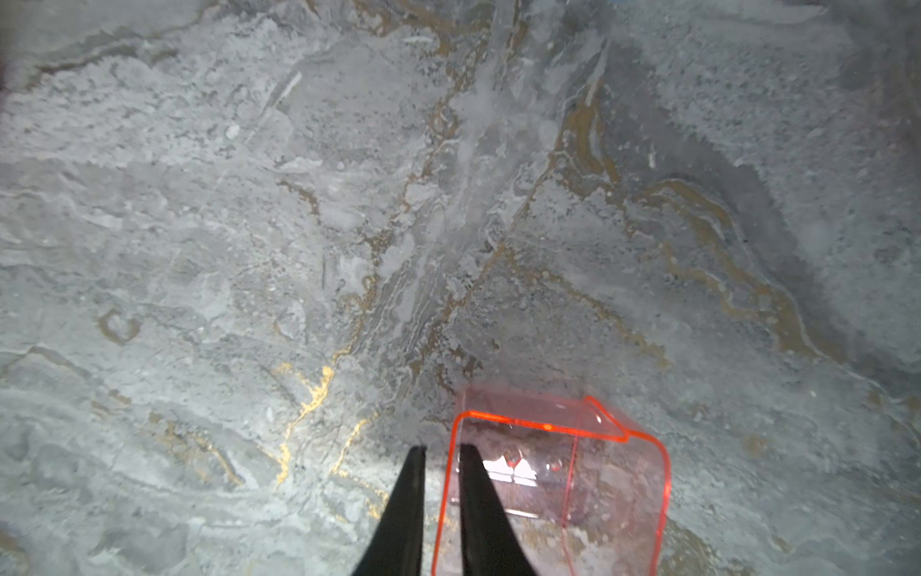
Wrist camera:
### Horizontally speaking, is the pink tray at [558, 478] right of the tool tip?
Yes.

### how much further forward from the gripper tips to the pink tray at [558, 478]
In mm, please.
16 millimeters.

